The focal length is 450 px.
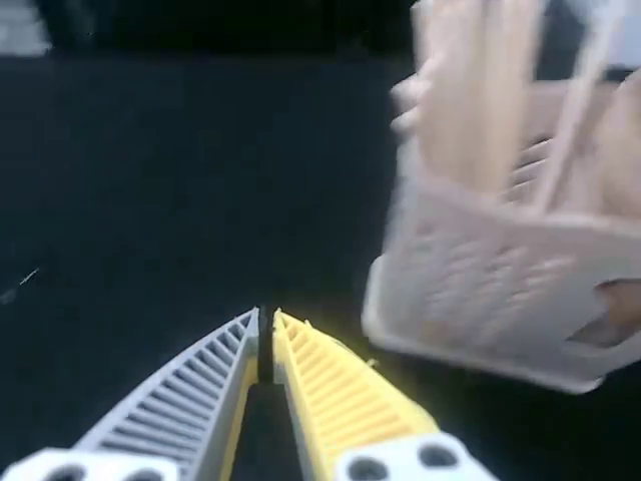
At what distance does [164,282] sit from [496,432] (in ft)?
0.734

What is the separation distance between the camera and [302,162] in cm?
36.3

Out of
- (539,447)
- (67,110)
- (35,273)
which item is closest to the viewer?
(539,447)

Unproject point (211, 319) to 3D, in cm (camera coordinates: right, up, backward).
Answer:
(-6.3, -5.5, -29.4)

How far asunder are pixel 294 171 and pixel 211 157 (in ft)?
0.223

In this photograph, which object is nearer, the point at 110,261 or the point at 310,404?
the point at 310,404

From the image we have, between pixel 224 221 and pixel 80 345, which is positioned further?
pixel 224 221

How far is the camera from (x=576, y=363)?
10.09 inches

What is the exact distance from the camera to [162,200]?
0.343 metres

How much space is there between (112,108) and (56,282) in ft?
0.541

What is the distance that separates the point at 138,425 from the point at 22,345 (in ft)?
0.832

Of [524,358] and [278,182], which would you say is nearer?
[524,358]

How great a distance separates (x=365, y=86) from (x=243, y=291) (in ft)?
0.729

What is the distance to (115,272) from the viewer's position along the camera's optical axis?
31.0 centimetres

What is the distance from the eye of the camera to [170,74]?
41.7cm

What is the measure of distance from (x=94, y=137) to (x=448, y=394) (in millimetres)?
329

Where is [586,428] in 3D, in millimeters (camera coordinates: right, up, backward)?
(160, -111, -262)

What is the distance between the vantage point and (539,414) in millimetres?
266

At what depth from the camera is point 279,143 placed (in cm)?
37.4

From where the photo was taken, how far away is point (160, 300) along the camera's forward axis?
0.984 feet

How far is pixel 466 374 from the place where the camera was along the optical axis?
27.8 cm

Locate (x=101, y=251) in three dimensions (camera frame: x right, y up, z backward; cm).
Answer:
(-14.5, -1.2, -32.0)

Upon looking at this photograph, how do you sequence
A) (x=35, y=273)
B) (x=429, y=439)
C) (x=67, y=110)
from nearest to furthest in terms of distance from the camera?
1. (x=429, y=439)
2. (x=35, y=273)
3. (x=67, y=110)
